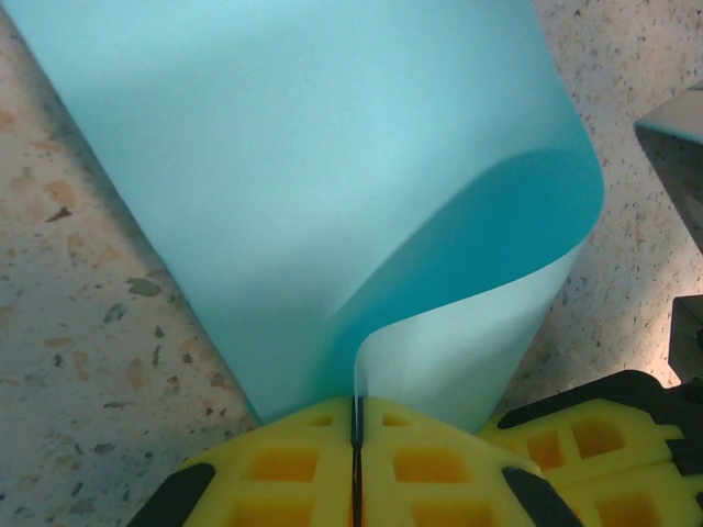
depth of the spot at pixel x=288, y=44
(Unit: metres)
About 0.074 metres
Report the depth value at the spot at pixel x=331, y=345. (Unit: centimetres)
About 8.8 centimetres
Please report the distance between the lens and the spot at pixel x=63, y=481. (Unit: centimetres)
About 6.9 centimetres
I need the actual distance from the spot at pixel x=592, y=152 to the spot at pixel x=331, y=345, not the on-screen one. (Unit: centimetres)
About 8.6 centimetres
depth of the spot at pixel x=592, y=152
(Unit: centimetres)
About 11.2 centimetres
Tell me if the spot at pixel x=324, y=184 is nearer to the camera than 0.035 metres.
No
